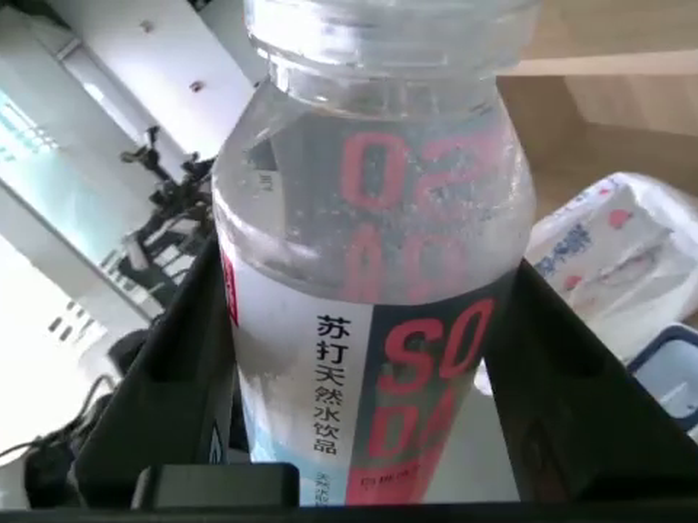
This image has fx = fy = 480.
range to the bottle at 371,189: 7.3 cm.
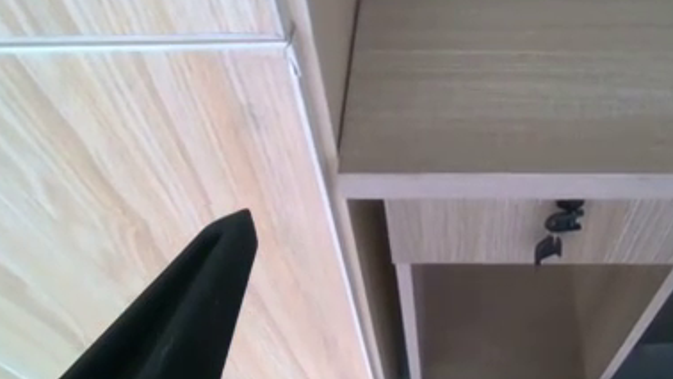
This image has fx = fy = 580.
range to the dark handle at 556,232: 43.3 cm.
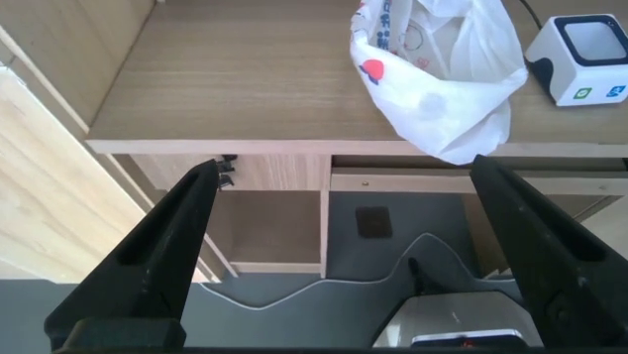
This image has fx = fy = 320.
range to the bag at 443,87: 35.1 cm.
